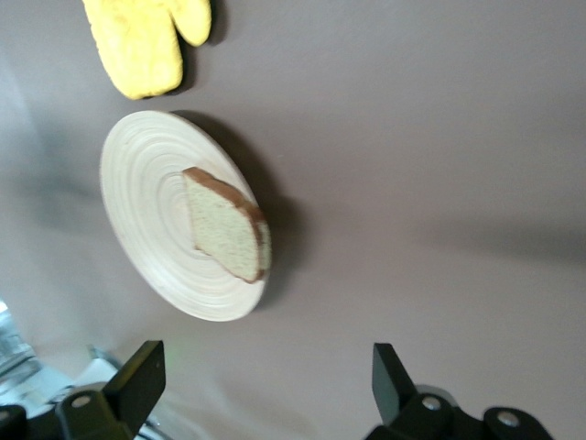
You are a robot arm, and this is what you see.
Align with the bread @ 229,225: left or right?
left
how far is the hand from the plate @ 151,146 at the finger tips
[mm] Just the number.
349
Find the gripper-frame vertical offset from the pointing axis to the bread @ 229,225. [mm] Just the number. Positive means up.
29
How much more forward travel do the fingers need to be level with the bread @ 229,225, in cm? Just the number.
23
